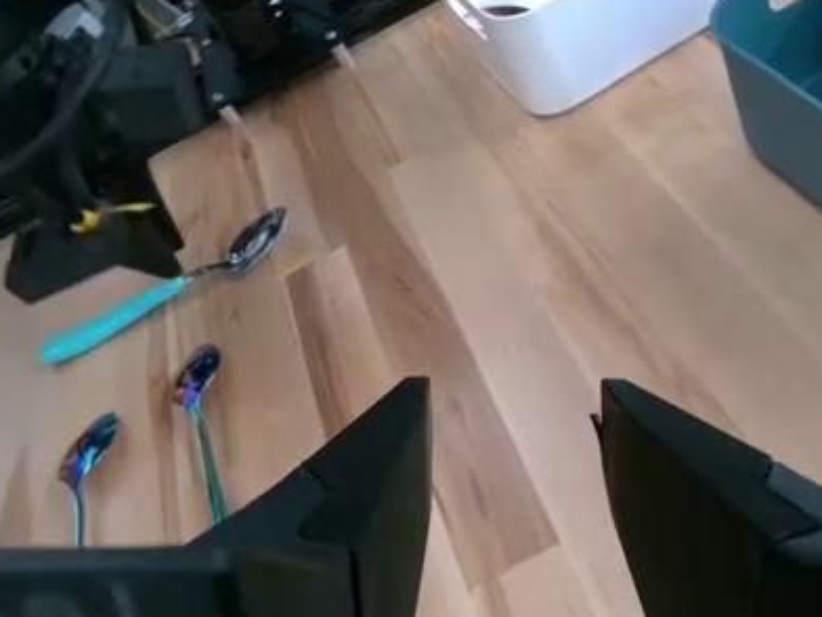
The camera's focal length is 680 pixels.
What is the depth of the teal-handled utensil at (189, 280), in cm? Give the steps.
Real size ≈ 18.2 cm
Edges: (47, 363), (281, 227)
Size in the image = √((281 − 47)² + (363 − 227)²) = 271 px
Distance = focal length × real size / size in the image = 680 × 18.2 / 271 = 45.7 cm
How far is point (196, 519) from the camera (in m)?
0.350
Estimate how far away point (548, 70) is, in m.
0.411
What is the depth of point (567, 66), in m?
0.410
